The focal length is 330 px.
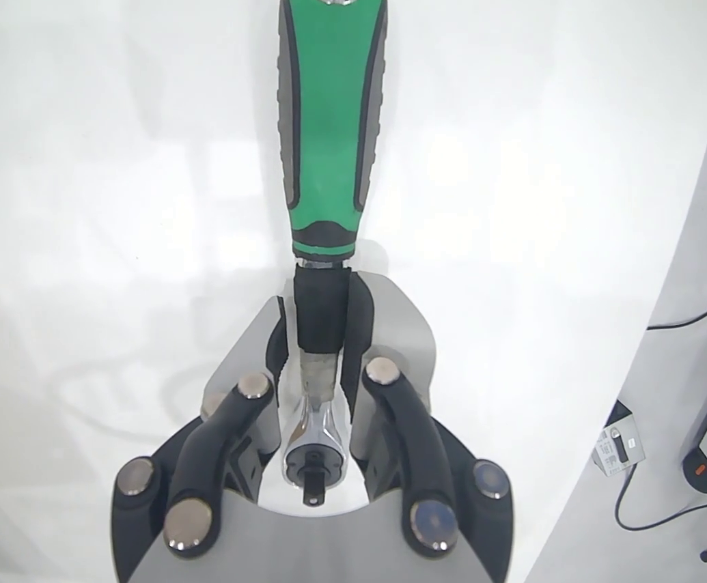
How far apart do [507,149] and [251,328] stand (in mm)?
107

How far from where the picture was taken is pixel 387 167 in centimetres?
11.5

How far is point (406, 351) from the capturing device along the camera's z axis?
96 millimetres

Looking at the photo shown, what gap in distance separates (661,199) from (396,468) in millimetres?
143

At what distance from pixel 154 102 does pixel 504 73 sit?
0.376ft

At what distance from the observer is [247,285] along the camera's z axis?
130 mm

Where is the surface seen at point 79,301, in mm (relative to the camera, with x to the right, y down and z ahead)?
(-116, 5, 127)

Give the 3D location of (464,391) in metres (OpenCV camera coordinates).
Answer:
(0.051, 0.048, 0.160)

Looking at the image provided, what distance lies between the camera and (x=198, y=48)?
94 mm

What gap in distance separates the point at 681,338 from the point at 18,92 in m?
1.296

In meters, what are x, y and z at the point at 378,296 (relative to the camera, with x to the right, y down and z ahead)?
(0.007, 0.003, 0.104)

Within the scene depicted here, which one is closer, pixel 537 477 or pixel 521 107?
pixel 521 107

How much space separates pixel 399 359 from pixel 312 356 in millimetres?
33

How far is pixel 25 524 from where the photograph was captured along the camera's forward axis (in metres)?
0.189

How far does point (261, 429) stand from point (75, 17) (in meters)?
0.136

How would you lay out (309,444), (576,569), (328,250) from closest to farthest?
(328,250) < (309,444) < (576,569)

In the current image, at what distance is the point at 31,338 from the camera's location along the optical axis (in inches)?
5.26

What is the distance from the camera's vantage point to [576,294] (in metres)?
0.143

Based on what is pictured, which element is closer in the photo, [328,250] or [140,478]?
[140,478]

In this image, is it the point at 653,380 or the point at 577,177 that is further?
the point at 653,380

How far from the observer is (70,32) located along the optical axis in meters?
0.088

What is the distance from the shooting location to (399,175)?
0.382ft

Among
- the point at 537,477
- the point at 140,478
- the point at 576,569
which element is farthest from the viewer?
the point at 576,569
